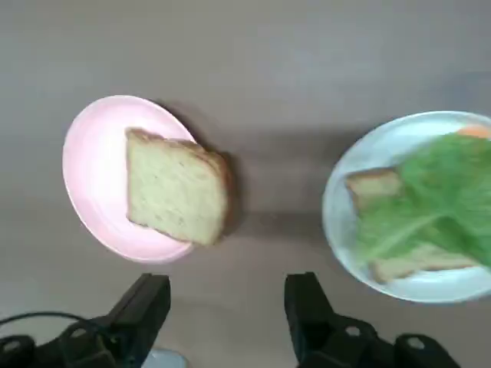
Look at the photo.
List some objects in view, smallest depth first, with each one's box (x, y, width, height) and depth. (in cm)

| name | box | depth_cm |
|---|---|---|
| green lettuce leaf | [357, 134, 134, 133] | 24.3 |
| bread slice | [346, 168, 132, 115] | 27.7 |
| pale grey object | [0, 0, 491, 368] | 29.6 |
| bread slice | [126, 129, 103, 116] | 30.7 |
| pink plate | [63, 96, 131, 167] | 37.5 |

